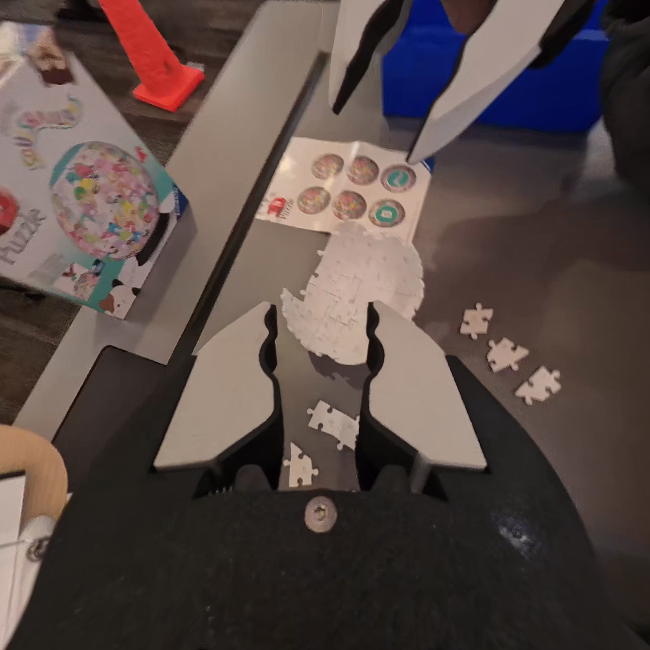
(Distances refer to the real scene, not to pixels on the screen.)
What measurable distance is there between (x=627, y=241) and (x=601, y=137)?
15.1cm

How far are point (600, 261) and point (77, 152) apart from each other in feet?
1.785

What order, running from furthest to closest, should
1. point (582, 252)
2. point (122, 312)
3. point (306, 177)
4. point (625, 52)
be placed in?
1. point (306, 177)
2. point (122, 312)
3. point (582, 252)
4. point (625, 52)

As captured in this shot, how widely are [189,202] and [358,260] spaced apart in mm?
282

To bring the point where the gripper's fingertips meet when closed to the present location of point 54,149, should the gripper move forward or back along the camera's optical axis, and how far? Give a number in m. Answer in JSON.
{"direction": "forward", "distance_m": 0.097}

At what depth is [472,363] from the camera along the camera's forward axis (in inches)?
11.15

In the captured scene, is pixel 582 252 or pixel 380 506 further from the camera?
pixel 582 252

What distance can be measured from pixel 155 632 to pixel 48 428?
422 mm

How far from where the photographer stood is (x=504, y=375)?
27.6cm

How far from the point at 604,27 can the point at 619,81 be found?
2.16 inches

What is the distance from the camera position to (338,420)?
282 millimetres

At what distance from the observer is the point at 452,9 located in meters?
0.157

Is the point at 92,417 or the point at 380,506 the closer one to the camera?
the point at 380,506

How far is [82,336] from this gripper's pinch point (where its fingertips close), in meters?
0.376

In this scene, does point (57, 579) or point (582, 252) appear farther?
point (582, 252)

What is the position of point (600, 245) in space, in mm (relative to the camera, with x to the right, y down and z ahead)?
(306, -88, 303)

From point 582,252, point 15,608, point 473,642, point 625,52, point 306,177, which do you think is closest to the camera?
point 473,642

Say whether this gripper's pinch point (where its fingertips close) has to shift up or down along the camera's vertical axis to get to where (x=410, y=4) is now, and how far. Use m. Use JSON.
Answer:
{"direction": "up", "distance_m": 0.159}

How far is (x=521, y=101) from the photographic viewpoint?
0.331 meters

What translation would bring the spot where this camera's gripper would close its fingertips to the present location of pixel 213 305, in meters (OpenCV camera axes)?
(-0.138, -0.015, 0.199)

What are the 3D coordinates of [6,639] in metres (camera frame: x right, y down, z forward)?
(-0.169, 0.167, 0.145)

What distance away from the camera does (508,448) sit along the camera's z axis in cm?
6.4

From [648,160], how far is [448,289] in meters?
0.203

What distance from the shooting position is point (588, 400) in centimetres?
26.0

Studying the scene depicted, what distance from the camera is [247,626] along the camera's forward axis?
3.8 cm

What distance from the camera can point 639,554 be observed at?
0.733 ft

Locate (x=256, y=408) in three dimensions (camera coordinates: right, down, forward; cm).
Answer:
(-1.9, 2.2, 7.4)
